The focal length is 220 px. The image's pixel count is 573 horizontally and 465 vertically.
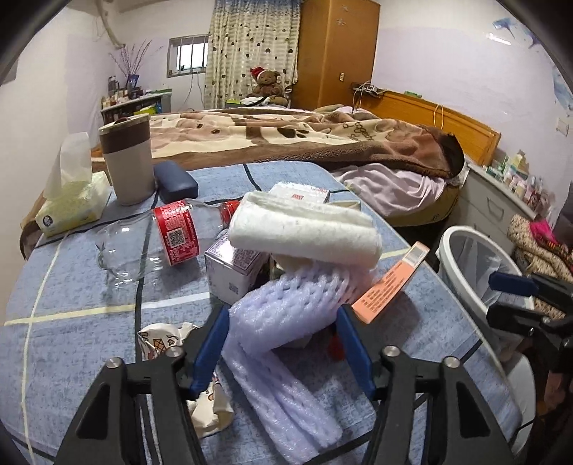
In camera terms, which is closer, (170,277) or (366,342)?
(366,342)

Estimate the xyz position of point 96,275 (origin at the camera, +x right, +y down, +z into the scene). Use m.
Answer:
(-0.208, 0.028, 0.177)

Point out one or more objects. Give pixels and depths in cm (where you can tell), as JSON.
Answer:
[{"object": "purple-white carton", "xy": [232, 268], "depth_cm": 14.7}, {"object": "tissue pack", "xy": [71, 204]}, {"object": "navy case", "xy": [175, 181], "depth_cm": 29.9}, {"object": "white rolled foam sheet", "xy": [304, 229], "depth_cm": 13.6}, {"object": "crushed clear bottle", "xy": [153, 240]}, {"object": "blue checked table", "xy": [71, 286]}]

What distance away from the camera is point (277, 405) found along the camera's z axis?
10.1cm

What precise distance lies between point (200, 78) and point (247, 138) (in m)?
2.03

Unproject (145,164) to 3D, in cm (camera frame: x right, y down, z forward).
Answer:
(-21.3, -13.3, 27.1)

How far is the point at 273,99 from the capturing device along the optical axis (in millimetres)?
2017

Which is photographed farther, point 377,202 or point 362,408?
point 377,202

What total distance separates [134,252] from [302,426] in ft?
0.75

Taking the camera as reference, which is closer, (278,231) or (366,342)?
(366,342)

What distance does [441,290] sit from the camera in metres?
0.21

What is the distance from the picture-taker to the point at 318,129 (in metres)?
0.95

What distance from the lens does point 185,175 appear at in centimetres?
31.8

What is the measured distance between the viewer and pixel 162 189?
0.29 metres

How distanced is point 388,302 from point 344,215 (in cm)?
6.3

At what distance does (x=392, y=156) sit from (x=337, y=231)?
2.401 ft

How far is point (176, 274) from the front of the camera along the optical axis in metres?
0.20

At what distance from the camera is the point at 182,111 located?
1981 millimetres
